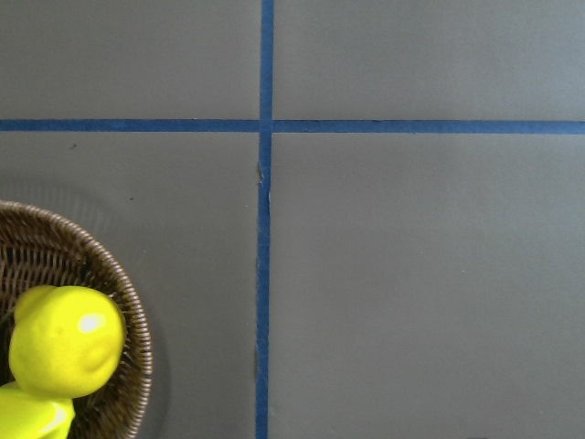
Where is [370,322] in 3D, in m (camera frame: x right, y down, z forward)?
(0.062, 0.083, 0.338)

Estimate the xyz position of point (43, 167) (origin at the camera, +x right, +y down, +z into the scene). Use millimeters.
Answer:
(-208, -42, 351)

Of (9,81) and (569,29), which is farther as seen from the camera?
(9,81)

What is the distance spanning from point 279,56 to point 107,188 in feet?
0.580

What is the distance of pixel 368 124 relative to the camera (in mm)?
336

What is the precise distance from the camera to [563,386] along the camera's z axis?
0.330m

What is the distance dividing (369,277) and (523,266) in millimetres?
120

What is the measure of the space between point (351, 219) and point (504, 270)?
4.95 inches

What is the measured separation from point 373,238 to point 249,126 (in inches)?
5.28

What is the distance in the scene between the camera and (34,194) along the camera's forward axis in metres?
0.351

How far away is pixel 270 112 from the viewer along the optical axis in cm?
34.0

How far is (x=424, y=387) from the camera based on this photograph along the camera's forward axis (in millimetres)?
336

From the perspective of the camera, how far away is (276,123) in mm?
340

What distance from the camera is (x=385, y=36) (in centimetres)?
33.3

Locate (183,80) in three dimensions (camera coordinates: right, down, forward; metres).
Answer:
(-0.090, -0.112, 0.343)

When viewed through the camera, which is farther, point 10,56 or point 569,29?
point 10,56

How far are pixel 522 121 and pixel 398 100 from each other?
98 millimetres

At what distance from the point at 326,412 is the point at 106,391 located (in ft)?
0.579

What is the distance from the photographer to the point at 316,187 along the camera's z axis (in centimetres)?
33.8

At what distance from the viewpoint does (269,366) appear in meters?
0.343
